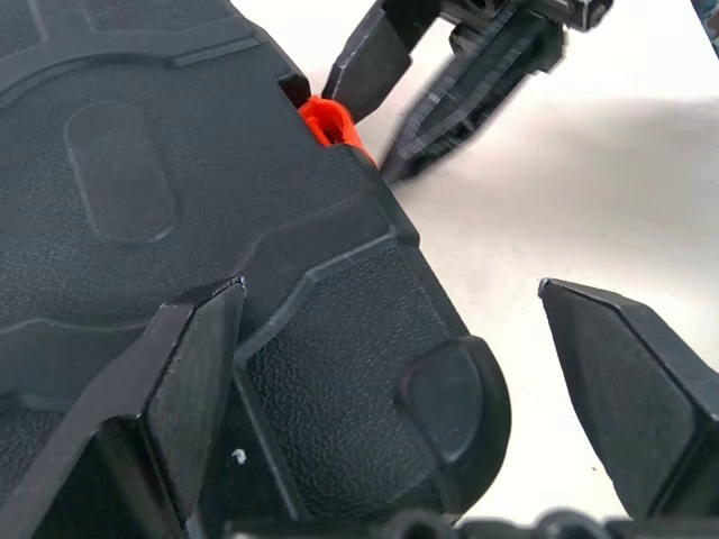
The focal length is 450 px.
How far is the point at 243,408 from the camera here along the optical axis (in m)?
0.10

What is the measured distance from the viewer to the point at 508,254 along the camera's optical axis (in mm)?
182

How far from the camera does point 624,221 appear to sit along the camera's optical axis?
7.68 inches

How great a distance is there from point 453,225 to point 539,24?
79mm

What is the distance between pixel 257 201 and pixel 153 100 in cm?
5.0

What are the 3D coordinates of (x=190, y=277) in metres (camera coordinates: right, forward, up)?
(-0.042, 0.108, -0.001)

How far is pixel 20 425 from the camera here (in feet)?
0.29

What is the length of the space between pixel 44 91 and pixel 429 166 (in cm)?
12.3

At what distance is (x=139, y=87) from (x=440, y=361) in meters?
0.12

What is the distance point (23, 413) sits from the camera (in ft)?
0.29

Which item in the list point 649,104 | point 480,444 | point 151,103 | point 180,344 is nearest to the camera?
point 180,344

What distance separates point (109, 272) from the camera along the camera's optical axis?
10.7cm

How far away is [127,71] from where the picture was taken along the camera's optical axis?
0.452 ft

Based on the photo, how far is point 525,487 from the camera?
0.13m

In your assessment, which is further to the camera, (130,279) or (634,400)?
(130,279)

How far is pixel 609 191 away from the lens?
8.01 inches

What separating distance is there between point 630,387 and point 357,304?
0.06m

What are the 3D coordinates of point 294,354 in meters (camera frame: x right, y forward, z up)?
(-0.015, 0.106, -0.020)

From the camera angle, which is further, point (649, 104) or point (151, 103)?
point (649, 104)

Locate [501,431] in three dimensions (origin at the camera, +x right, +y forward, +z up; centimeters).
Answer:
(3.4, 10.6, -3.9)

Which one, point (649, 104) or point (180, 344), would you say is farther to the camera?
point (649, 104)

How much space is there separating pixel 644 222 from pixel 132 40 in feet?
0.71

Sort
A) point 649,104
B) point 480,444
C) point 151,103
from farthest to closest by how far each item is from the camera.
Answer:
point 649,104, point 151,103, point 480,444
